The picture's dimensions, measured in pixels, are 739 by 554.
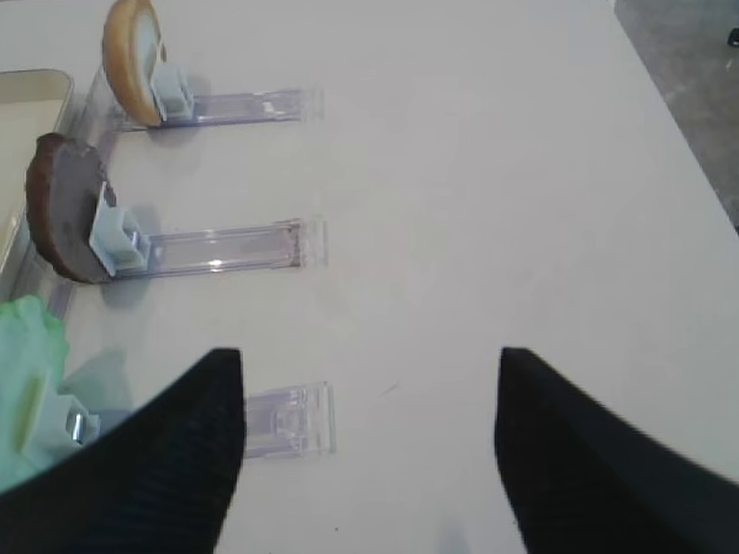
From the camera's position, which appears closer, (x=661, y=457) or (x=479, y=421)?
(x=661, y=457)

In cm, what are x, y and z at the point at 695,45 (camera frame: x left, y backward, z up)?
(-102.5, -189.4, 73.1)

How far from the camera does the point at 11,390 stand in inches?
11.10

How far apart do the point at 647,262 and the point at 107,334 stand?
340mm

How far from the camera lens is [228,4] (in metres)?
0.59

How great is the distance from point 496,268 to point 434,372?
0.09 m

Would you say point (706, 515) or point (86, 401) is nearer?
point (706, 515)

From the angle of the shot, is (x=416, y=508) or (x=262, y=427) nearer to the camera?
(x=416, y=508)

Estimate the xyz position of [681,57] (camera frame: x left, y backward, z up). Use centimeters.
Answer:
(-96.3, -185.6, 67.8)

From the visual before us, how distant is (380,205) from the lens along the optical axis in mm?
425

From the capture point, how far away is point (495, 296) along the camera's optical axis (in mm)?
375

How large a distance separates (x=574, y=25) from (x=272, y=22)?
0.923ft

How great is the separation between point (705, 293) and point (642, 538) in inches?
13.99

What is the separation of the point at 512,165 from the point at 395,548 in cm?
27.6

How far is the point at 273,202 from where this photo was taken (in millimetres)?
430

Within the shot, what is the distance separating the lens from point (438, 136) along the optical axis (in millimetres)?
466

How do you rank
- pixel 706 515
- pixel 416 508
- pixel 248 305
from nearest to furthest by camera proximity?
pixel 706 515
pixel 416 508
pixel 248 305

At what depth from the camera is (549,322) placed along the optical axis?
36.3 centimetres

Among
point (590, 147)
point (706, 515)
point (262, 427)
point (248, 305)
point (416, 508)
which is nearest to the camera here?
point (706, 515)

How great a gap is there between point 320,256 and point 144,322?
116 mm

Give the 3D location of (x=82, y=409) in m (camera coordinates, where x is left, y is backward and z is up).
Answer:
(0.149, -0.317, -0.068)

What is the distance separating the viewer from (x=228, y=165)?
1.492 ft

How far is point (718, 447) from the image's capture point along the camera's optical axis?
0.31 meters
